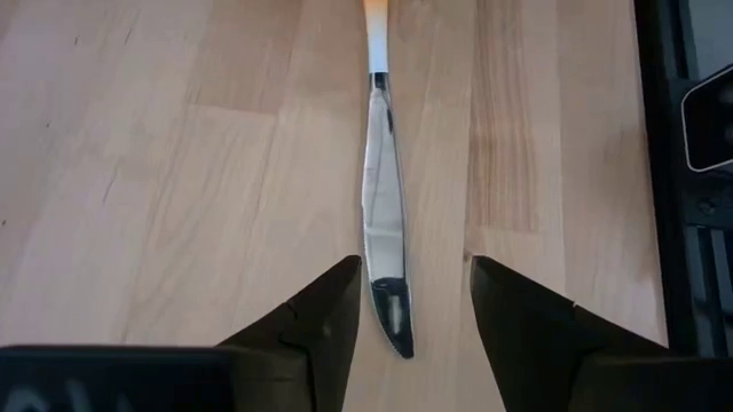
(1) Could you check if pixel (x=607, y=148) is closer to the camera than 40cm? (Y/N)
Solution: Y
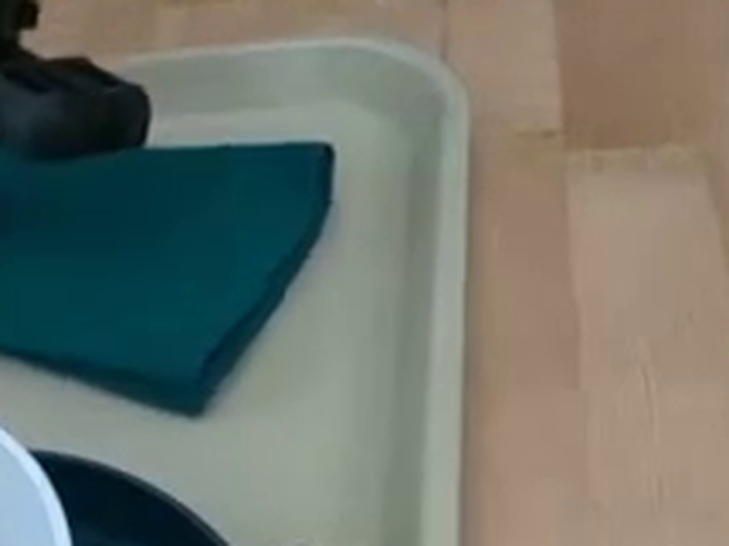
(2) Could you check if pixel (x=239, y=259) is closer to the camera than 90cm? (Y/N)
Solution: Y
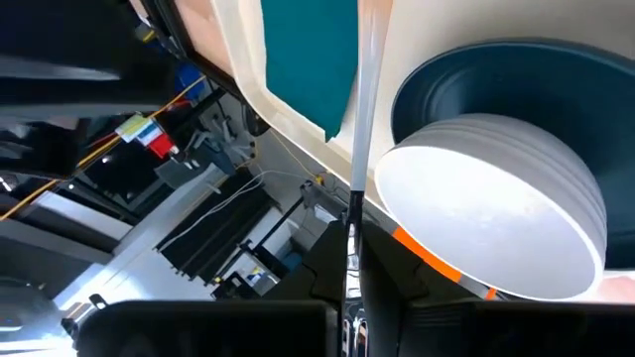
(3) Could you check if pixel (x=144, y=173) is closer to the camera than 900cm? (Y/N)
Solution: Y
